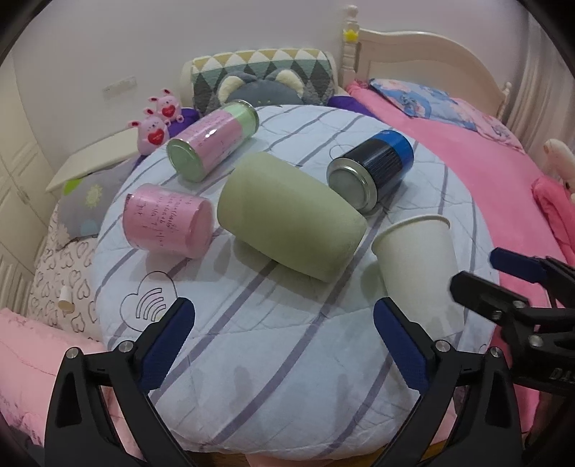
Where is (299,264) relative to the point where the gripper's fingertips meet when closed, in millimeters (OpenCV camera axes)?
(13, -14, 30)

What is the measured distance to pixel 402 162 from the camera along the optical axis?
0.216m

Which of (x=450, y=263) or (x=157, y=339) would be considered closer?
(x=157, y=339)

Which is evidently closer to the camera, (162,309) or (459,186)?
(162,309)

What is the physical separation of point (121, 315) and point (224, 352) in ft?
0.351

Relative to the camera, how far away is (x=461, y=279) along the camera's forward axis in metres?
0.091

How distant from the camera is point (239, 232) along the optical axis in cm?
17.2

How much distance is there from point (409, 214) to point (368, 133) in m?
0.197

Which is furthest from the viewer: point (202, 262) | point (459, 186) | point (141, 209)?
point (459, 186)

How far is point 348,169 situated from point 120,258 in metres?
0.254

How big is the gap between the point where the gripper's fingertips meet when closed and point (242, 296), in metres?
0.056

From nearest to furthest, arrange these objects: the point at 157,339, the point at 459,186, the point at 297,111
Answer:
the point at 157,339
the point at 459,186
the point at 297,111

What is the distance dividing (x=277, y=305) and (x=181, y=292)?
8.4 centimetres

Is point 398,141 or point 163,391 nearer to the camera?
point 163,391

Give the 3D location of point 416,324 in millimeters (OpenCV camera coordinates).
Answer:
(58, 38, 78)

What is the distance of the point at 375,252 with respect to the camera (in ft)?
0.554

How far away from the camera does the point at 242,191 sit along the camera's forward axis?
156 mm

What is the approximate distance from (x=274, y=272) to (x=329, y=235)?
65mm

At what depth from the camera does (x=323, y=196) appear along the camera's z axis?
15.7cm

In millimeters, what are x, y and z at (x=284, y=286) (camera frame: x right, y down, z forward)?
(1, 41, 180)

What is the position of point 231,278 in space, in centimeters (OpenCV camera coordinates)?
(-4.4, 3.7, 18.4)

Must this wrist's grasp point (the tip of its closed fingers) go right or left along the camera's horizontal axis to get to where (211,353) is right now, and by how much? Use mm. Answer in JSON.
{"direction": "left", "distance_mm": 53}

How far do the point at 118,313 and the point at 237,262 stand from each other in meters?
0.129

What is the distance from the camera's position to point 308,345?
0.150m

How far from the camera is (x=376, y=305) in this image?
0.107 m

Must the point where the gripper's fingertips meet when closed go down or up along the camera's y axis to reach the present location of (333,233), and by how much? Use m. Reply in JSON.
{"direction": "up", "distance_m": 0.036}

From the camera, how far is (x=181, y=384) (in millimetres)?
127
